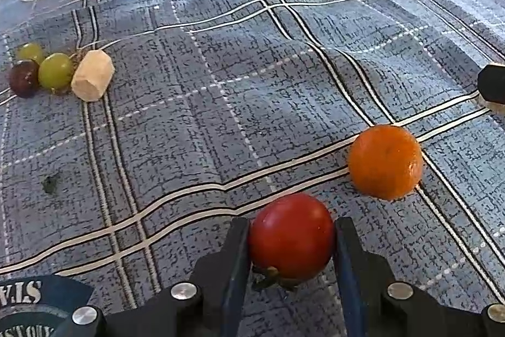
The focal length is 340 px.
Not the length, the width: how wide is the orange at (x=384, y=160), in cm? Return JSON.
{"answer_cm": 3.5}

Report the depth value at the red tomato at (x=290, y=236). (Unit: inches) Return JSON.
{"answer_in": 4.1}

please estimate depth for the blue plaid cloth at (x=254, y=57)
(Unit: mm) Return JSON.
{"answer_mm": 216}

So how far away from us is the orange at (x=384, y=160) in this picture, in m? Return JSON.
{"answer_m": 0.145}

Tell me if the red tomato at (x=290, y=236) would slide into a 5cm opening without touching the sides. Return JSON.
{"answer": true}

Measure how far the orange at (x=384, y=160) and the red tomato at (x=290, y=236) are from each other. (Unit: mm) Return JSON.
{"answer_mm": 63}

